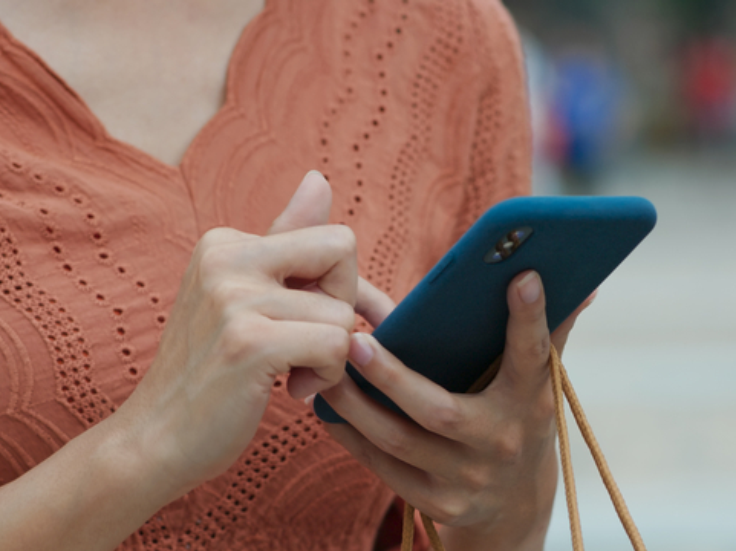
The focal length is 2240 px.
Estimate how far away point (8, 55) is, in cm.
94.3
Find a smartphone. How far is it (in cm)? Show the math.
Position in the image: (485, 273)
Endpoints: (317, 410), (635, 196)
Apparent size = √((635 − 317)² + (410 − 196)²) = 383 px
Physical size ≈ 14.0 cm
Distance = focal length × physical size / apparent size = 2240 × 14.0 / 383 = 81.9 cm
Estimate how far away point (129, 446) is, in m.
0.823
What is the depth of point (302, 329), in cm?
80.5
